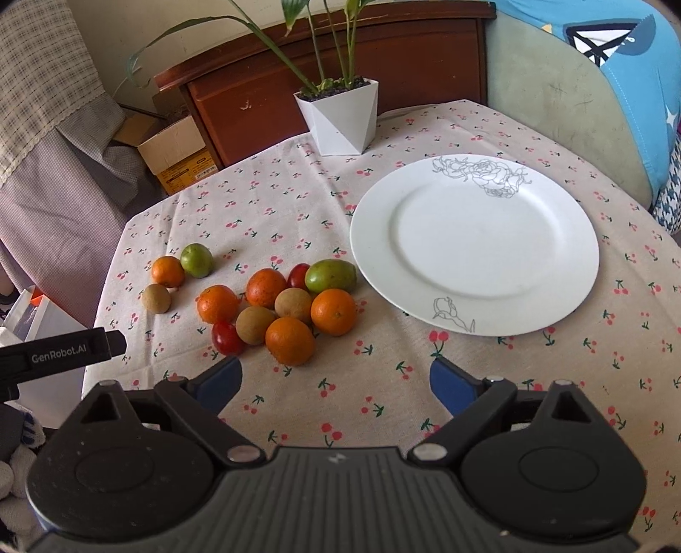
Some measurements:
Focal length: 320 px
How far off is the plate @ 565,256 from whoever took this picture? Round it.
19 cm
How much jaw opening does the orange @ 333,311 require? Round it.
3 cm
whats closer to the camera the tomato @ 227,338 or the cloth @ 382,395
the cloth
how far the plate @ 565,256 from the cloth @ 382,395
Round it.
17 cm
